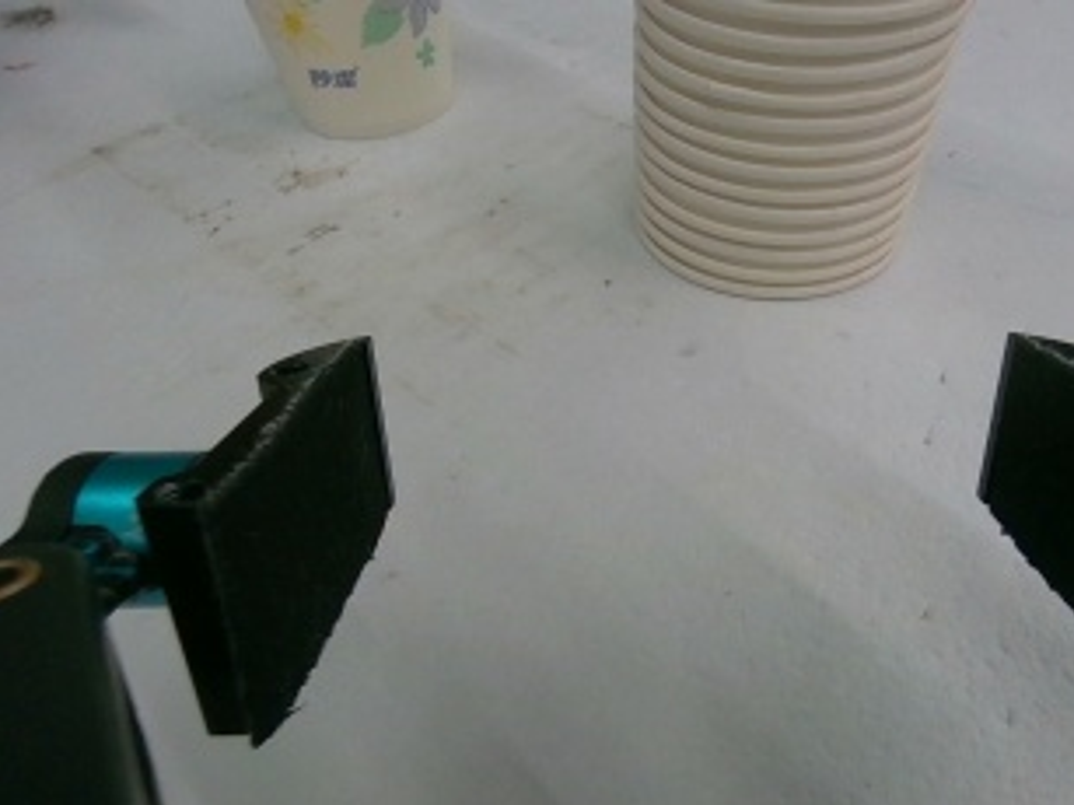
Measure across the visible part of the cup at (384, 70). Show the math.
Physical size: about 5.2 cm
Edges: (278, 70), (453, 70)
Apparent size = 453 - 278 = 175 px
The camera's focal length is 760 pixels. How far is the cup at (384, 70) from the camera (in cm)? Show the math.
Distance = focal length * physical size / apparent size = 760 * 5.2 / 175 = 22.6 cm
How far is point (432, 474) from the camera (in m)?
0.148
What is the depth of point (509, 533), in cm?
13.8
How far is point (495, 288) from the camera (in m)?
0.187
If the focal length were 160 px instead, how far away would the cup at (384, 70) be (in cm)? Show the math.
Distance = focal length * physical size / apparent size = 160 * 5.2 / 175 = 4.8 cm
